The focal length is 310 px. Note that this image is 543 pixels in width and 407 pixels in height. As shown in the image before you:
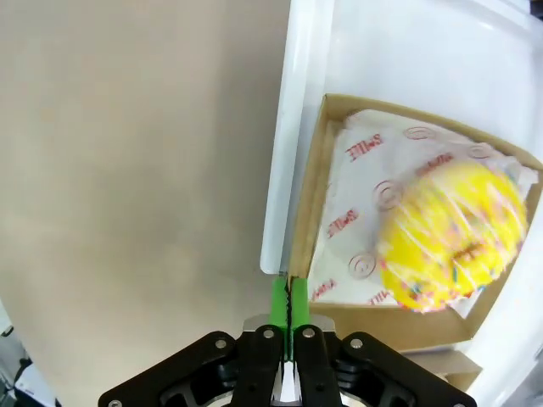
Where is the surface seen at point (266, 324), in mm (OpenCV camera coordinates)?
(-3, 41, 105)

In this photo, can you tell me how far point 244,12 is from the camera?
0.432 ft

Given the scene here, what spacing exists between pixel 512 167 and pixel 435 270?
0.235 feet

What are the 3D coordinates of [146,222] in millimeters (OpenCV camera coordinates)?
(-80, 8, 179)

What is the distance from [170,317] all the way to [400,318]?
0.164m

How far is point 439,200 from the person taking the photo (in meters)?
0.126

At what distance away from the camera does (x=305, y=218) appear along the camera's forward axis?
0.484 feet

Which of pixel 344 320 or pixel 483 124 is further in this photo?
pixel 344 320

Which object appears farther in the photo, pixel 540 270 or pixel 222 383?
pixel 540 270

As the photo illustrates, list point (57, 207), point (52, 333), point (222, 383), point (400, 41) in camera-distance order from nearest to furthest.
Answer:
1. point (222, 383)
2. point (400, 41)
3. point (57, 207)
4. point (52, 333)

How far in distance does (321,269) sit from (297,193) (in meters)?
0.043

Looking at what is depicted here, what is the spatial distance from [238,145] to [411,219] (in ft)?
0.309

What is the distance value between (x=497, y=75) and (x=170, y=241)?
225mm

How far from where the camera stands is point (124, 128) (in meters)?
0.156

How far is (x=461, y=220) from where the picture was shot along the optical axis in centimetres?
12.6

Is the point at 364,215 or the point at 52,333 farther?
the point at 52,333

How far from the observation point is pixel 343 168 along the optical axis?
0.462 ft

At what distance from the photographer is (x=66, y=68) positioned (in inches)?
5.53

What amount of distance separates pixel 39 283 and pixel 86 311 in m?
0.051

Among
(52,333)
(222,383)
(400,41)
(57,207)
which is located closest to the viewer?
(222,383)

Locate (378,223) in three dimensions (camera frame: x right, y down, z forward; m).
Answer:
(0.050, 0.006, 0.145)

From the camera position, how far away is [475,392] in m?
0.254

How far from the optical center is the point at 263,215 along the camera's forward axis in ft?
0.575
